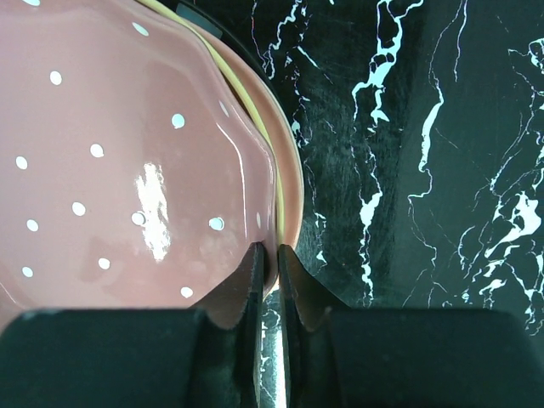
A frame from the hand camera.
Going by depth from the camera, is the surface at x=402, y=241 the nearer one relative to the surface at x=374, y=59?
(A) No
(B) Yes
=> A
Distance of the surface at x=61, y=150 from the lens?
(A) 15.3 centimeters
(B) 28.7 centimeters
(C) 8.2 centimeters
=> A
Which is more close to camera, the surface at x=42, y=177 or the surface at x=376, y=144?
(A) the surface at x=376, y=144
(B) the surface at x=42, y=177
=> B
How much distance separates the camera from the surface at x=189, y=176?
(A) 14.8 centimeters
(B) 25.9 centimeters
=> A
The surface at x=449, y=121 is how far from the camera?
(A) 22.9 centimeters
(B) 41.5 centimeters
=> A
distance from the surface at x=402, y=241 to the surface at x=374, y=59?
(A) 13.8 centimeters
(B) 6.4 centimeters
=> A
